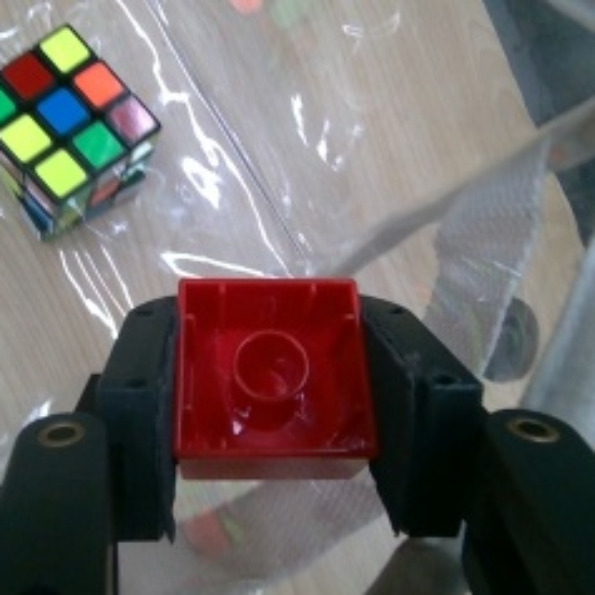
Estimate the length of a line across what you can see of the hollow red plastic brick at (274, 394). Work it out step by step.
Actual size ≈ 3.4 cm
Endpoints: (274, 282), (274, 478)
Size in the image = 478 - 282 = 196 px
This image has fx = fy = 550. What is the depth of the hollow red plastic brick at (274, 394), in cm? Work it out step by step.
Distance = focal length · actual size / size in the image = 550 · 3.4 / 196 = 9.5 cm
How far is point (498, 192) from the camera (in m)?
0.124
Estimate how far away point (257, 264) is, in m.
0.284
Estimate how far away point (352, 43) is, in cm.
31.8
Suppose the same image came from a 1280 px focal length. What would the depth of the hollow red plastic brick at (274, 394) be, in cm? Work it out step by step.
Distance = focal length · actual size / size in the image = 1280 · 3.4 / 196 = 22.2 cm
